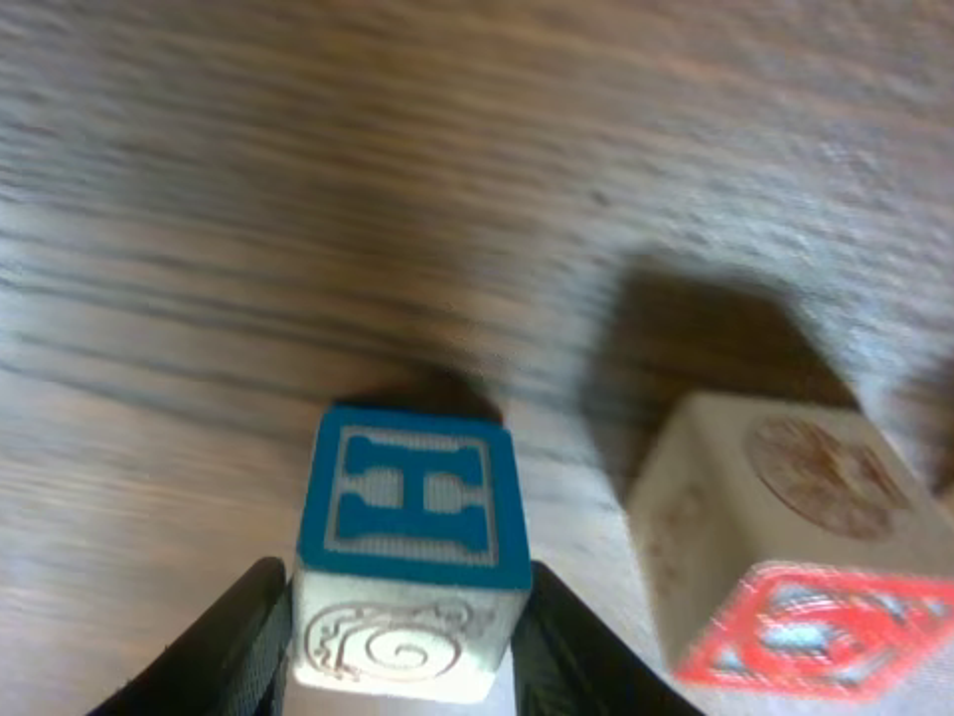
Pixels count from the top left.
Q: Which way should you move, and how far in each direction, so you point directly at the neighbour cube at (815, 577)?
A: 50 mm to the right, then 15 mm up
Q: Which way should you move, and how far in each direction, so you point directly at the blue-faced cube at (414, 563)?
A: 2 mm to the right, then 13 mm up
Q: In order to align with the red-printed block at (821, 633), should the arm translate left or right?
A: Right
